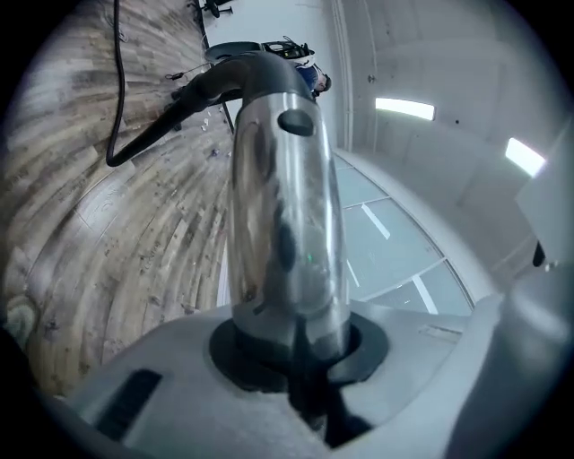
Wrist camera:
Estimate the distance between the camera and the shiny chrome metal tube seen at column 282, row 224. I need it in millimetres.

60

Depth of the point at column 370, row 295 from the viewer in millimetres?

1029

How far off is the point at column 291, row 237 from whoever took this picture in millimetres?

60

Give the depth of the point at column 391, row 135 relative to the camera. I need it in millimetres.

2251

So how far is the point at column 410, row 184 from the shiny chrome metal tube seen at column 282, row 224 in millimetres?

2863

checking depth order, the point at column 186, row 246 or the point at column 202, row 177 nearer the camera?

point at column 186, row 246

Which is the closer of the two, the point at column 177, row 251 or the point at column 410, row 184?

point at column 177, row 251

